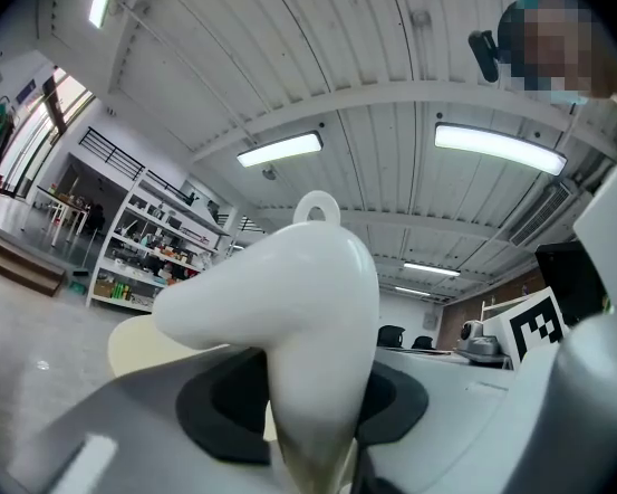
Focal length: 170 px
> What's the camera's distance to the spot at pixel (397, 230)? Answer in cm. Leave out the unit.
304.5
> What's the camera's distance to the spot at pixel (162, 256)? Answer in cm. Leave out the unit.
195.1
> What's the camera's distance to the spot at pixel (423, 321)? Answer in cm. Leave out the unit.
464.0
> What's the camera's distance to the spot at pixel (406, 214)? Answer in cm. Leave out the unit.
250.5
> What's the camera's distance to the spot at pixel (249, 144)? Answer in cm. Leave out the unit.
213.7
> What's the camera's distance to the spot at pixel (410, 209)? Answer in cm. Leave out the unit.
238.3
